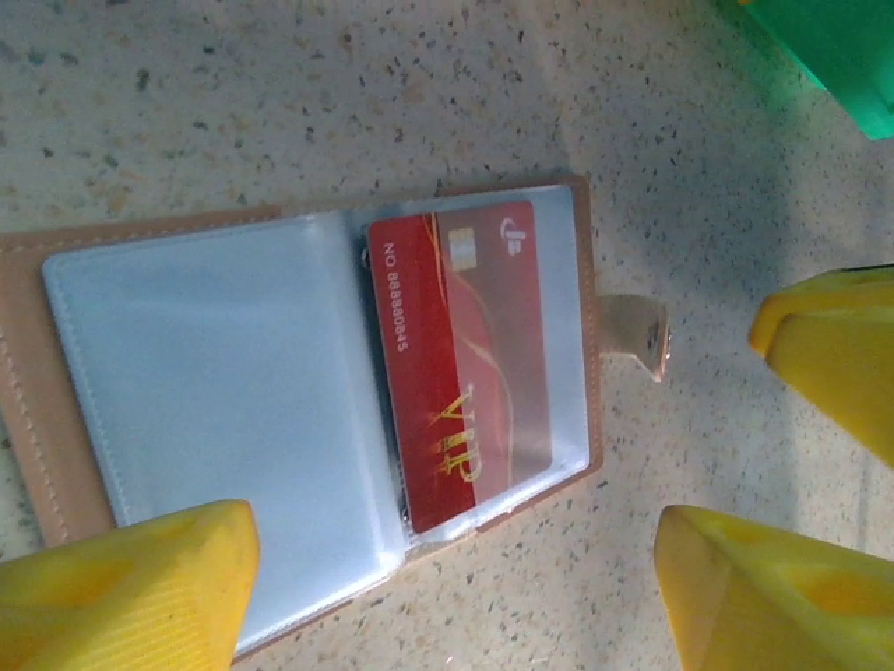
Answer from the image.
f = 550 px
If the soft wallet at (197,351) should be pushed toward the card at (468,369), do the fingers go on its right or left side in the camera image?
Left

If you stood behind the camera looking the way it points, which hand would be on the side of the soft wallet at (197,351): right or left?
Left

